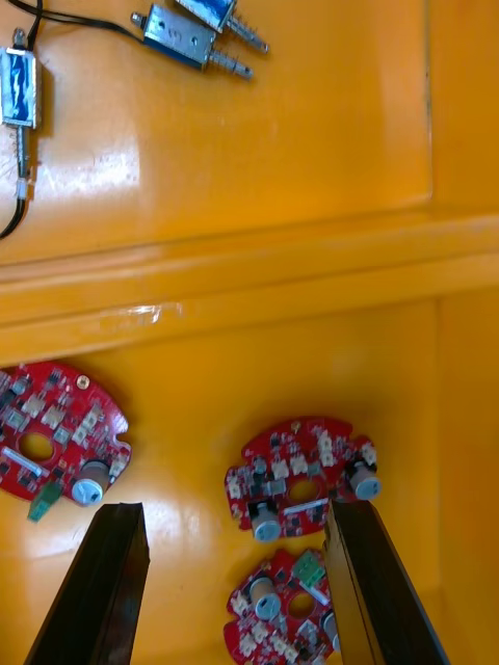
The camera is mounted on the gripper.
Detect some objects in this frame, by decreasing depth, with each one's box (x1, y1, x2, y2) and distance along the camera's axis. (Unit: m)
red circuit board: [224, 550, 334, 665], 0.271 m
red circuit board: [225, 418, 376, 537], 0.236 m
red circuit board: [0, 362, 131, 500], 0.215 m
yellow plastic bin: [0, 0, 499, 665], 0.155 m

